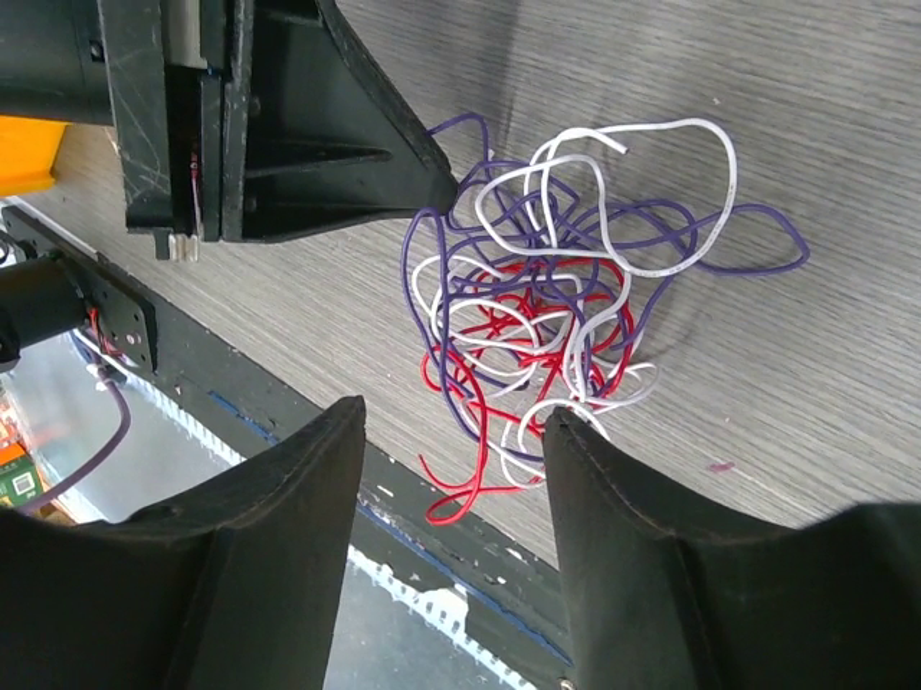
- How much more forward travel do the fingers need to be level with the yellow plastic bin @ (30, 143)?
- 25 cm
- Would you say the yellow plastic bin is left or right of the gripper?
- Left
